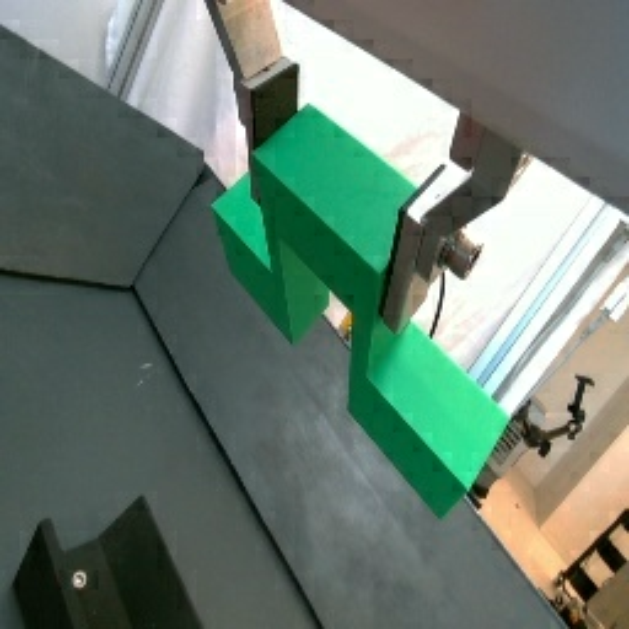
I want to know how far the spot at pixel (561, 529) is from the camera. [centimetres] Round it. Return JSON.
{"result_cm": 372}
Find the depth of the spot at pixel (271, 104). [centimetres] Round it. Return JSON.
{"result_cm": 14}
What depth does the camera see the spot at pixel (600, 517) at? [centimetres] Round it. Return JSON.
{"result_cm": 361}
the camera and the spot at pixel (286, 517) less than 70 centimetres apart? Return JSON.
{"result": true}
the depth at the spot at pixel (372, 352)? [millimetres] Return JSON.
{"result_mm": 151}
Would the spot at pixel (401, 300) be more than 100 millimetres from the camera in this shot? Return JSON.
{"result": true}
